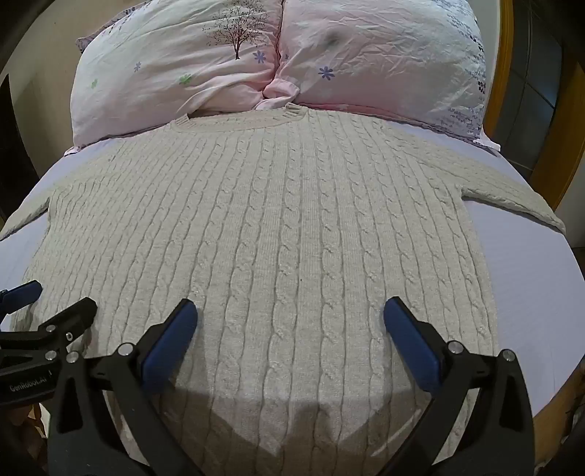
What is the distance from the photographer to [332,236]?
0.153 meters

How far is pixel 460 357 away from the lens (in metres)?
0.057

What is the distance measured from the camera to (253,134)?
0.246 meters

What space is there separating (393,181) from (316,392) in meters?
0.186

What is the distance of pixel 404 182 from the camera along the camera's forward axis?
0.634 feet

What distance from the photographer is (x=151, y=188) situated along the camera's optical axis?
186 mm

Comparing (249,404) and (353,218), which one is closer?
(249,404)

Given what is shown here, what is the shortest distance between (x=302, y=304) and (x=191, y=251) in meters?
0.081

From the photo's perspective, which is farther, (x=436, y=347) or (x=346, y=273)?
(x=346, y=273)

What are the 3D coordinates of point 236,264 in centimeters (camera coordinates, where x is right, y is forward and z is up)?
(-3.4, 13.8, -1.5)

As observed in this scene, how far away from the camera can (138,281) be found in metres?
0.126

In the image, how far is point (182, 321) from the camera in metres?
0.097

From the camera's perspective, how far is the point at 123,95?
25.9cm

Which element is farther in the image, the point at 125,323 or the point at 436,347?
the point at 125,323

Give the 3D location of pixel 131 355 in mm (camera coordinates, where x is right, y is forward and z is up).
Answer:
(-60, 61, -43)

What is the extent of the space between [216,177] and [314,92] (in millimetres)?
258

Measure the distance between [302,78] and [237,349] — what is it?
391 millimetres
